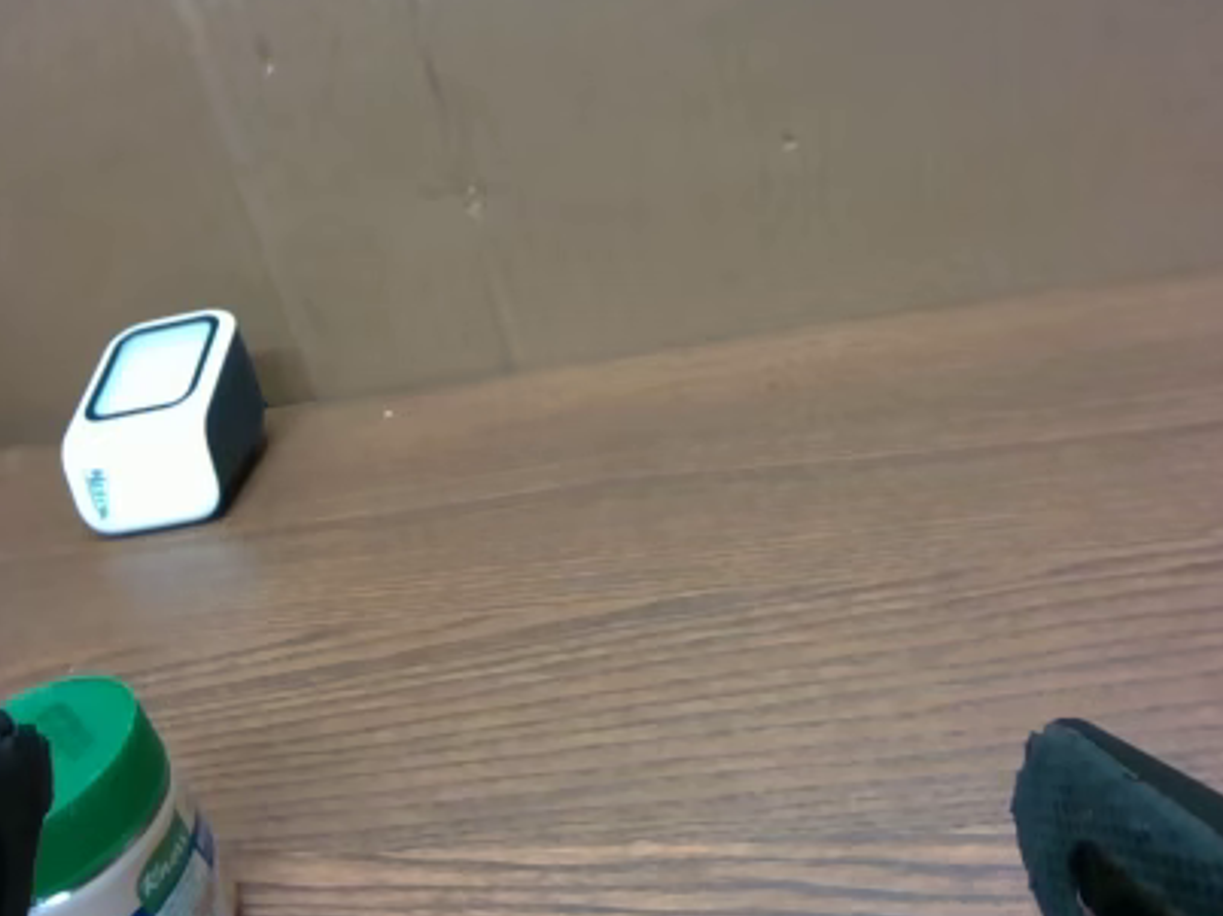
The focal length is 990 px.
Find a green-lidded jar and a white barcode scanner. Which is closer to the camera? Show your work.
Green-lidded jar: at (129, 893), depth ~ 26.4 cm
White barcode scanner: at (165, 433), depth ~ 55.0 cm
Comparison: 26.4 < 55.0
Closer: green-lidded jar
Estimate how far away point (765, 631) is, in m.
0.38
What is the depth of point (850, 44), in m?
0.54
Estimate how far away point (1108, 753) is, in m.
0.08
